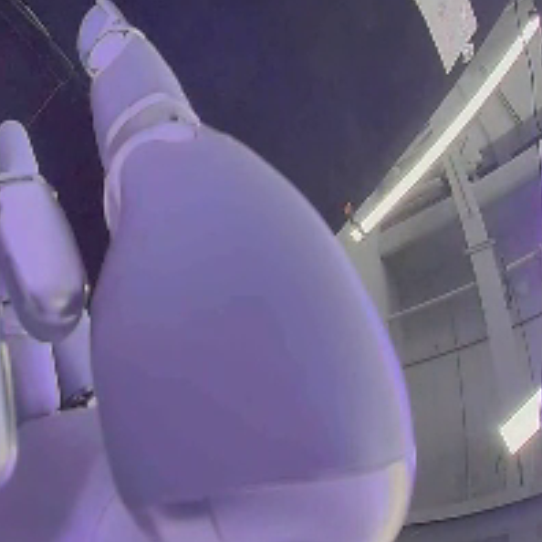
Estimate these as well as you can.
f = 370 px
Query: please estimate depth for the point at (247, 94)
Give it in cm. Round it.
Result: 102 cm
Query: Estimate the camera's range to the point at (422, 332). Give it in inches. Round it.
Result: 118 in
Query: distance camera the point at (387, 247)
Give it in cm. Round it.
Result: 289 cm
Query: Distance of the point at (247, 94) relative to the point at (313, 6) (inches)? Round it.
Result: 11 in
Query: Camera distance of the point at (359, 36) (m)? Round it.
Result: 1.06 m
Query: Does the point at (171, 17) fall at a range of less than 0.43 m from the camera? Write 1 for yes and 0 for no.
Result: 0
